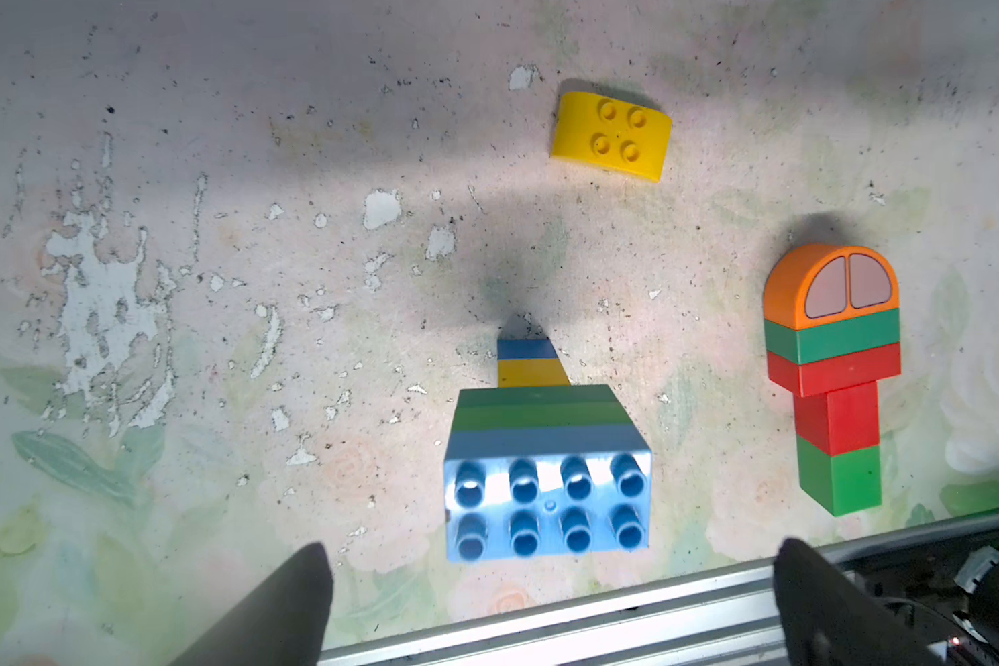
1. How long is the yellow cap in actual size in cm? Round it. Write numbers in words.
six centimetres
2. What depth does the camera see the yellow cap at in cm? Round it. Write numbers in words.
twenty-four centimetres
